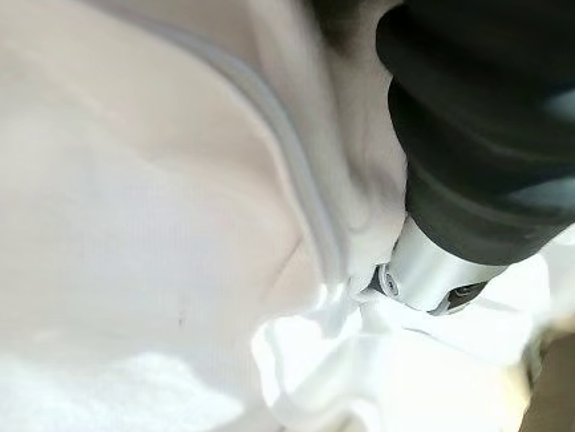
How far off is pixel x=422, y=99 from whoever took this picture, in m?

0.070 m or so.

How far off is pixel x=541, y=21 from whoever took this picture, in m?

0.047 m or so.

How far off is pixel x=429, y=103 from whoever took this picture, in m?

0.069 m or so.

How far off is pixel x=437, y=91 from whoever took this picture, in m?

0.065 m or so.

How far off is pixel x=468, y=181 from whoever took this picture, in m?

0.074 m or so.

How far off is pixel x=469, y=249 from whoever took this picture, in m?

0.077 m or so.

